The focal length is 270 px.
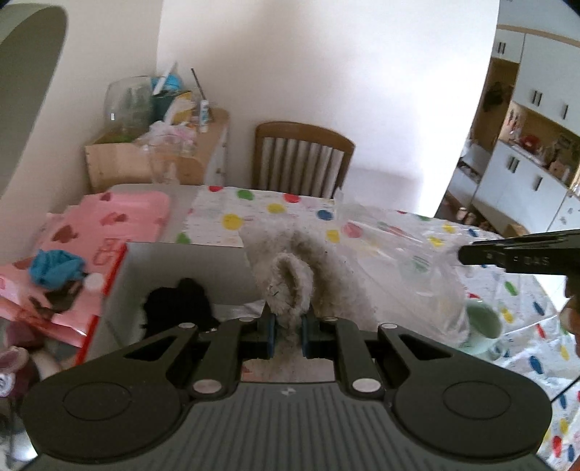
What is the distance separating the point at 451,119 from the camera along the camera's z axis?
1150 mm

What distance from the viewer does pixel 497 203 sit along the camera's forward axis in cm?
204.5

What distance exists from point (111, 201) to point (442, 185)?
1613 millimetres

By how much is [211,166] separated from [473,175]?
9.328ft

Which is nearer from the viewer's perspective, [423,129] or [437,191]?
[423,129]

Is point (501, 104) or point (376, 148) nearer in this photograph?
point (376, 148)

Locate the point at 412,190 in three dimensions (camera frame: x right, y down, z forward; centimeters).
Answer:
(71.1, -29.2, 142.4)

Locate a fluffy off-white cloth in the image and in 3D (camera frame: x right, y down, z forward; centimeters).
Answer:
(301,268), at (0.6, 1.3, 13.0)

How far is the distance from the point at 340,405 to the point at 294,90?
1.221m

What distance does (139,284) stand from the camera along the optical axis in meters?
0.340

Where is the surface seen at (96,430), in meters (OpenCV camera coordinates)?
(-0.041, 0.040, 0.036)

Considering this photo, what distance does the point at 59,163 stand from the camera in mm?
447

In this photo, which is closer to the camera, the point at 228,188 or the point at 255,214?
the point at 255,214

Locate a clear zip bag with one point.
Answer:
[406, 275]

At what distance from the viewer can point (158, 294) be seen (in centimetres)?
34.1

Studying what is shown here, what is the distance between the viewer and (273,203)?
0.618m

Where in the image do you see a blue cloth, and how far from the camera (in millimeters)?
(54, 268), 305 millimeters

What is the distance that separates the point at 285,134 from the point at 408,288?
0.906 metres

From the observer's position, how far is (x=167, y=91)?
81.3cm

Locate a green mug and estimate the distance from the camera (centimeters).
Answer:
(482, 322), 36.2 centimeters

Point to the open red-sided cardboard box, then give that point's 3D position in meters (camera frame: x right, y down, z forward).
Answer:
[181, 261], at (-0.134, 0.025, 0.325)

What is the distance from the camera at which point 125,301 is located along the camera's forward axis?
293 mm
